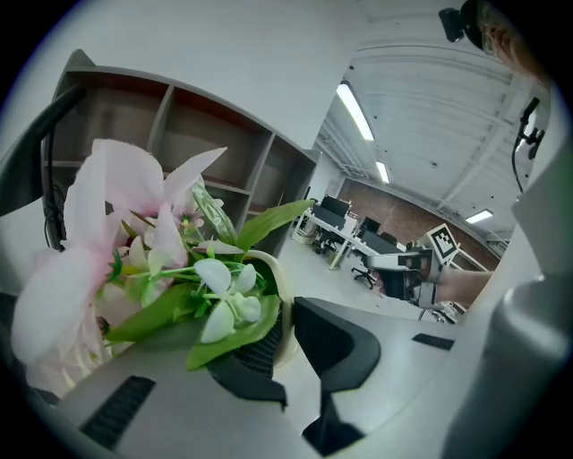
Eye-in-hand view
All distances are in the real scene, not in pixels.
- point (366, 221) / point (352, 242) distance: 267 cm
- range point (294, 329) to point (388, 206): 555 cm
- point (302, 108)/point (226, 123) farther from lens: point (302, 108)
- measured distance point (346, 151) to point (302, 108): 379 cm
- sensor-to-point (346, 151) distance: 343 cm
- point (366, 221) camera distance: 430 cm
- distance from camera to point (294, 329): 10 cm
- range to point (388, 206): 416 cm
